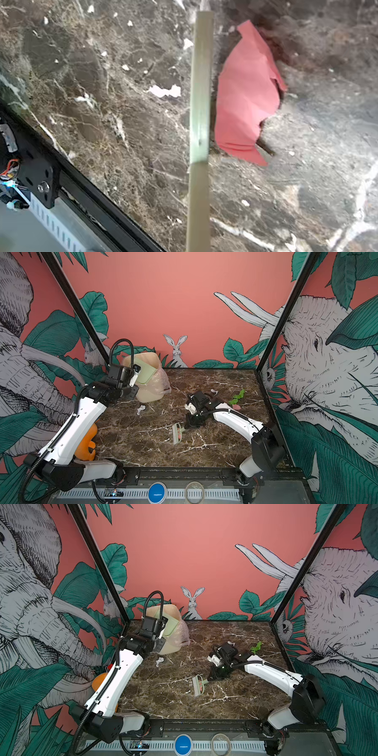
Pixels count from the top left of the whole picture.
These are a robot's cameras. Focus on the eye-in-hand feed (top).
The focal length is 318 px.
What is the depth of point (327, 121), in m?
0.177
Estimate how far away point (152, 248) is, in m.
0.303
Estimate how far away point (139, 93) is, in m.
0.258
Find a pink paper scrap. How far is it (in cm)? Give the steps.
Location: (247, 97)
Edge pixels: (233, 156), (263, 38)
Size in pixels = sqrt((263 - 233)^2 + (156 - 38)^2) = 122 px
Real size ≈ 7.3 cm
Depth = focal length * real size / size in pixels = 318 * 7.3 / 122 = 19.0 cm
